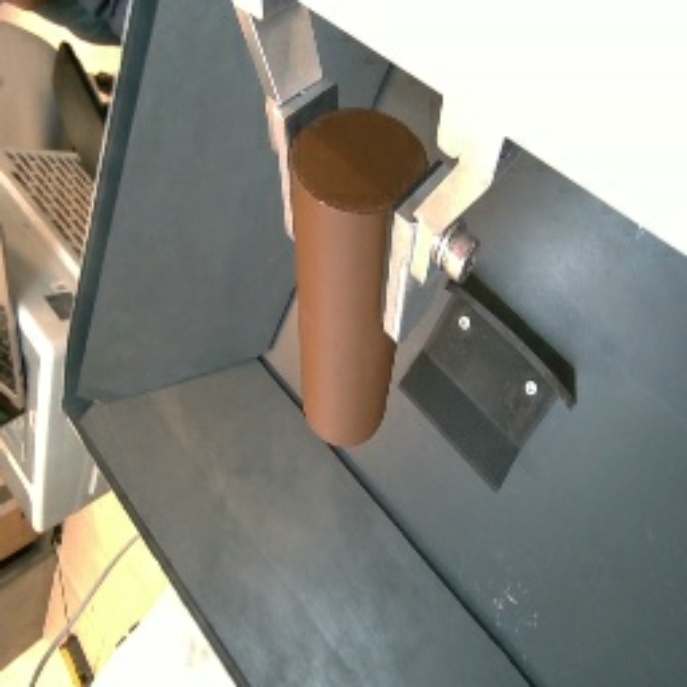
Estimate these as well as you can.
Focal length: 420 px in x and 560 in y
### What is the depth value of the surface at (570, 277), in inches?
That's 14.4 inches.

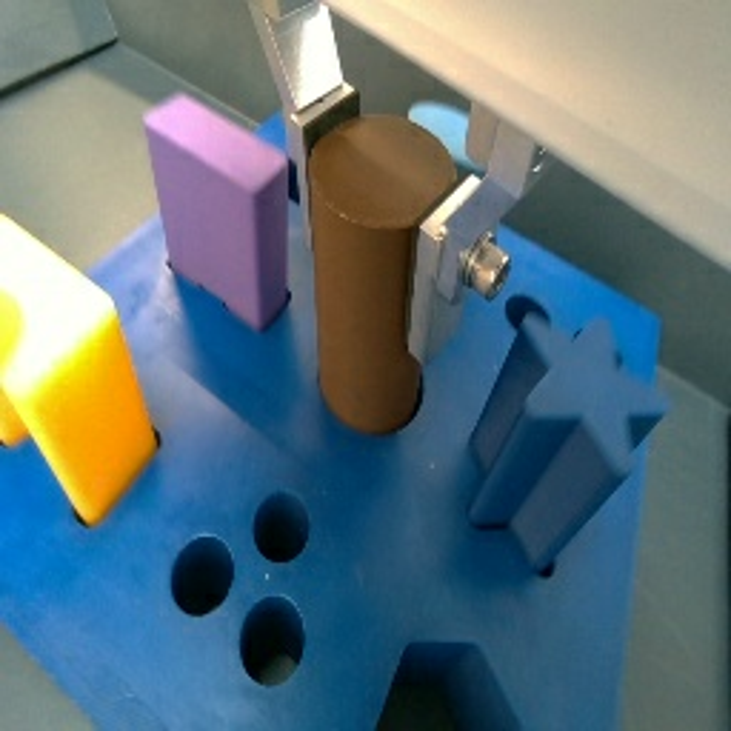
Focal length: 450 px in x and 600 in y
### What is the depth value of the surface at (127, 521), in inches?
That's 5.6 inches.

